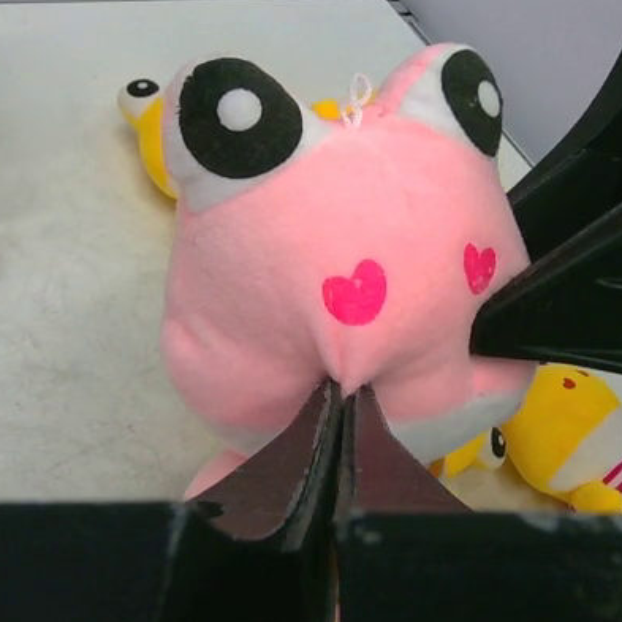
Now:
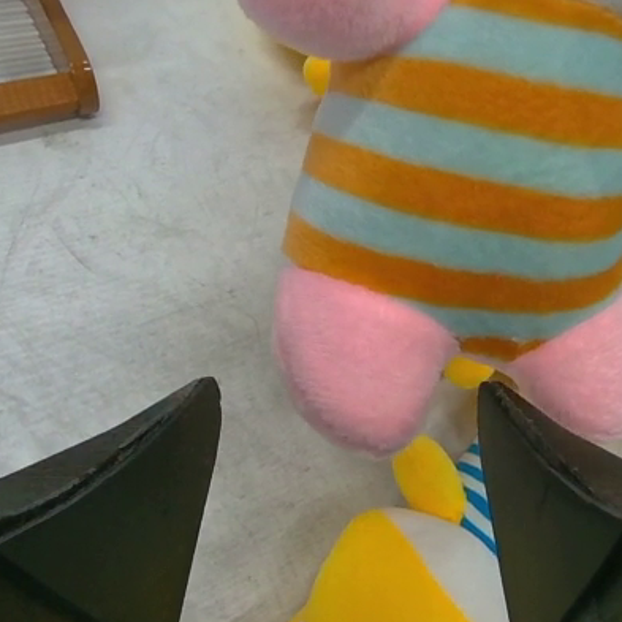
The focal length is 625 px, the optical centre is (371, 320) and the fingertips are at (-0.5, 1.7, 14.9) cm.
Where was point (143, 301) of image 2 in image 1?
[46, 447]
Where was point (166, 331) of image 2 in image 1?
[72, 473]
